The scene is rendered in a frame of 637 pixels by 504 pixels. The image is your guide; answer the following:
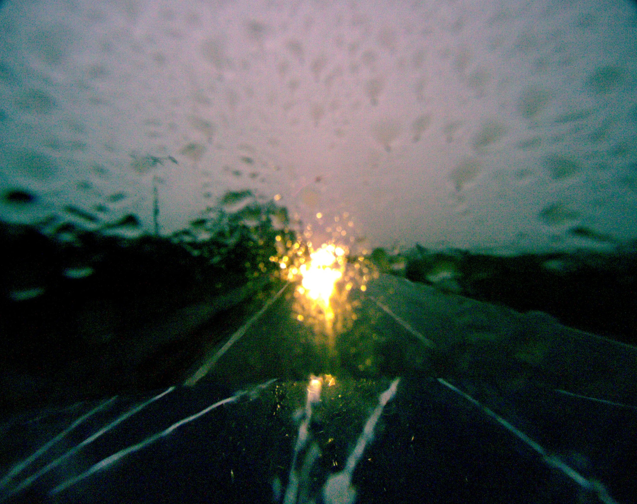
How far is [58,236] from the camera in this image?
1054 cm

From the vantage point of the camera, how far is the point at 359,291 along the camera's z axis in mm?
10753

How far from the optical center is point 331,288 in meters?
11.7

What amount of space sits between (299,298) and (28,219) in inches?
424

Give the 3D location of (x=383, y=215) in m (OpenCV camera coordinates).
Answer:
(0.65, -0.37, 2.44)

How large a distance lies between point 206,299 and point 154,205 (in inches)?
964

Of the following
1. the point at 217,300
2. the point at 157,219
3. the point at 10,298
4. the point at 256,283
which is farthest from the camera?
the point at 157,219

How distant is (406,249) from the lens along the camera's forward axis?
2426 millimetres

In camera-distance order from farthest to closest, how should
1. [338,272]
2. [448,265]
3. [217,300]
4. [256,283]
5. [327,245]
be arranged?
[448,265] → [338,272] → [256,283] → [217,300] → [327,245]

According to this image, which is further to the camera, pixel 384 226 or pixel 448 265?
pixel 448 265

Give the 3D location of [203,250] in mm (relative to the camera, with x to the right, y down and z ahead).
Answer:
(-9160, -143, 19127)

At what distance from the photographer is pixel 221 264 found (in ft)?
59.8

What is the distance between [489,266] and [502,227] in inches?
2099

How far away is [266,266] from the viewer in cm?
3438

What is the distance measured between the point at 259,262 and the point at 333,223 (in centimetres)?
2859

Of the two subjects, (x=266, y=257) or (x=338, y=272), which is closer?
(x=338, y=272)

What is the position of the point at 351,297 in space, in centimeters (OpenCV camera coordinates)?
(123, 173, 905)

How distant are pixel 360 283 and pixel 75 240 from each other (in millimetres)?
13341

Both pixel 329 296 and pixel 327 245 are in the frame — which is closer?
pixel 327 245

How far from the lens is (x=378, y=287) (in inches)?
477

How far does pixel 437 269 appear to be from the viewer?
38.7 metres

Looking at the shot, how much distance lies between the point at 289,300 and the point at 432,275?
2349 centimetres

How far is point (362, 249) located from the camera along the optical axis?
237 cm
